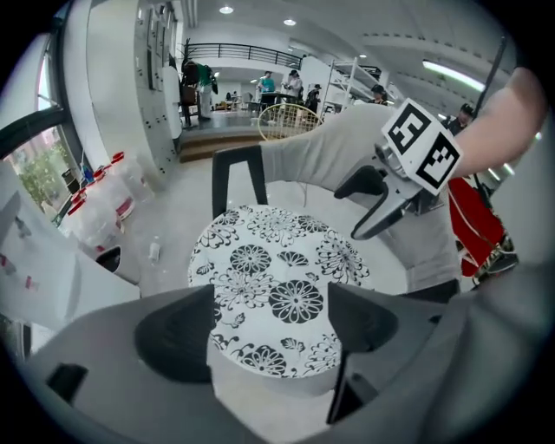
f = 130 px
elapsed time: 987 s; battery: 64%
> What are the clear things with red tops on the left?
Plastic bottles or jugs
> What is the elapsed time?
987 s
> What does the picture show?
A wide-angle gripper view of a round stool-like object with a patterned top, with another hand-held gripper beside it and people in the background of a large indoor space.
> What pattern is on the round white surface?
Black floral pattern
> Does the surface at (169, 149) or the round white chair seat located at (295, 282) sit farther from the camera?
surface at (169, 149)
